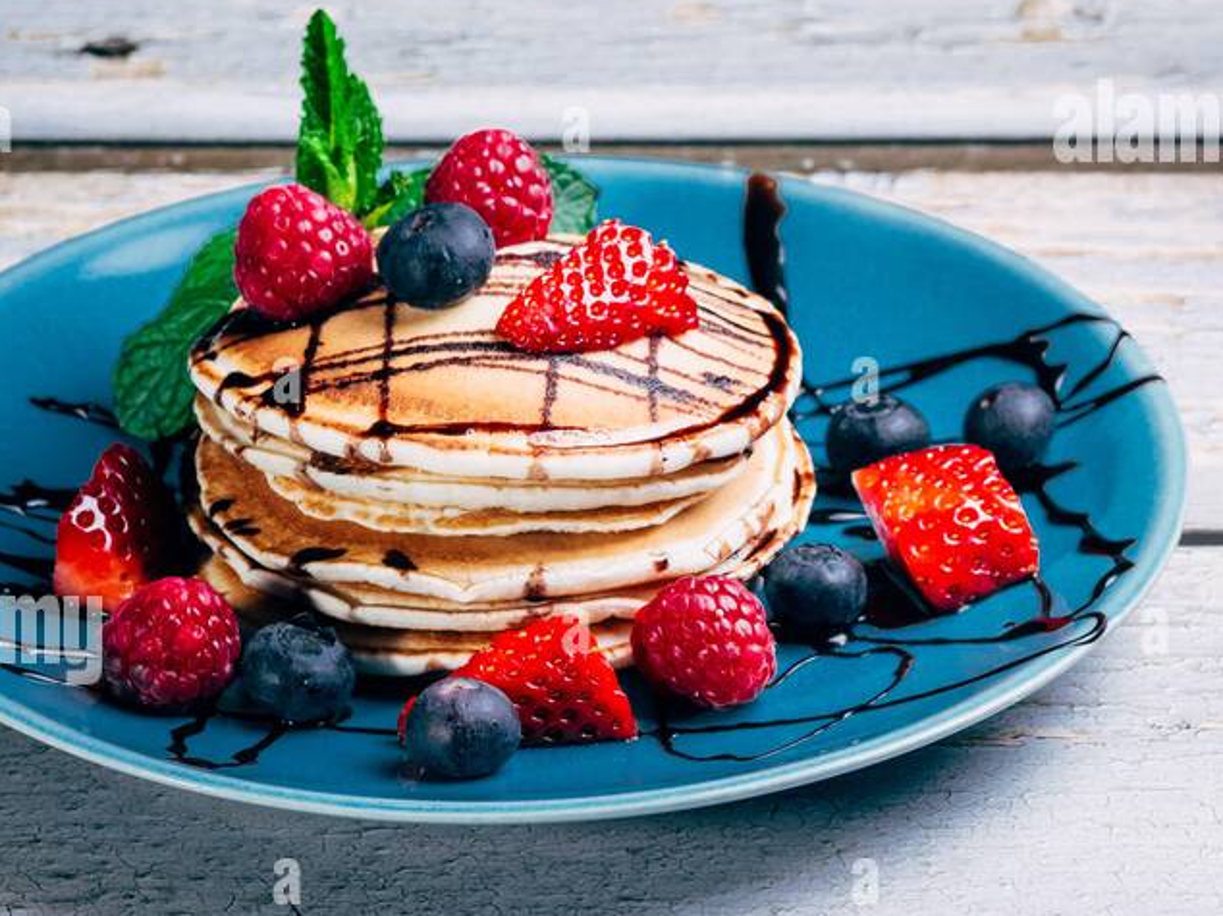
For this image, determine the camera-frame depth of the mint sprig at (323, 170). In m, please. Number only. 0.631
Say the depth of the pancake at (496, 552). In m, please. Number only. 0.603
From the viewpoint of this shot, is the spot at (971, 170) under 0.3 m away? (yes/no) no
